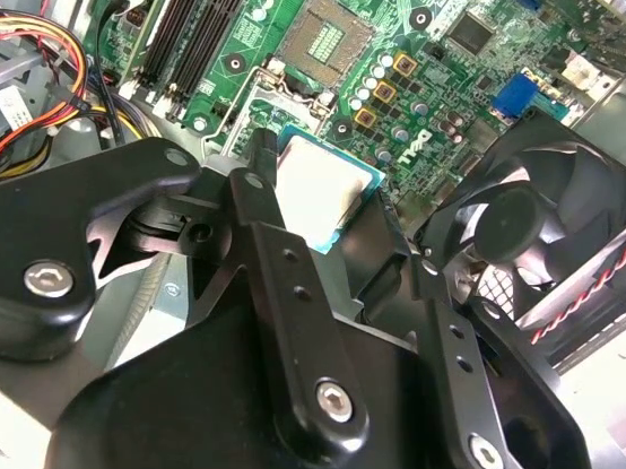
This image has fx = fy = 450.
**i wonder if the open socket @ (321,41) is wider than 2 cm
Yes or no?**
Yes

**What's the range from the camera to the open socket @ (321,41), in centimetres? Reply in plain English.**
The distance from the camera to the open socket @ (321,41) is 24.9 cm.

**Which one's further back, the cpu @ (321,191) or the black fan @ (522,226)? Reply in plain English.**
Of the cpu @ (321,191) and the black fan @ (522,226), the one farther from the camera is the black fan.

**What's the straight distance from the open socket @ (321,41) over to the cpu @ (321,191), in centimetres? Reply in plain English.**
distance from the open socket @ (321,41) to the cpu @ (321,191) is roughly 13.1 cm

